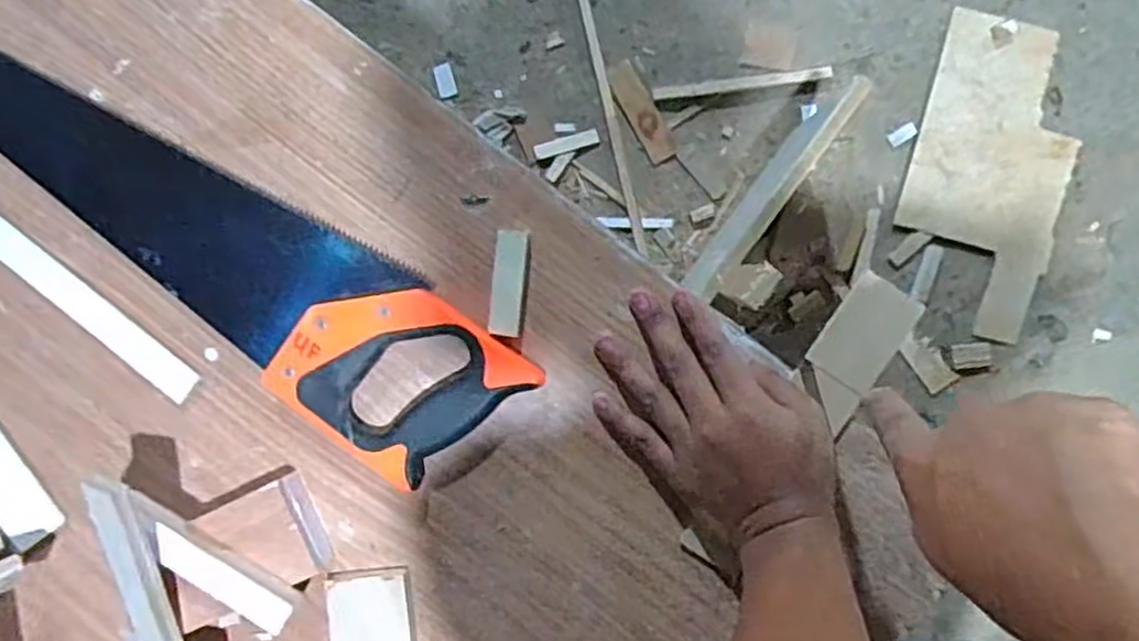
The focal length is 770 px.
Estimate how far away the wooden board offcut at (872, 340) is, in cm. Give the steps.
Opposite edges: (895, 286), (834, 378)
Real span ≈ 6.9 cm
Span in the image = √((895 - 834)² + (378 - 286)²) = 110 px
Depth = focal length × real span / span in the image = 770 × 6.9 / 110 = 48.3 cm
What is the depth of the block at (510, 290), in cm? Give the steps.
Opposite edges: (514, 229), (503, 337)
Real span ≈ 6.9 cm
Span in the image = √((514 - 503)² + (337 - 229)²) = 109 px
Depth = focal length × real span / span in the image = 770 × 6.9 / 109 = 48.7 cm
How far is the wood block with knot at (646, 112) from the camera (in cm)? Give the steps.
Opposite edges: (615, 64), (669, 160)
Real span ≈ 17.4 cm
Span in the image = √((669 - 615)² + (160 - 64)²) = 110 px
Depth = focal length × real span / span in the image = 770 × 17.4 / 110 = 121.8 cm
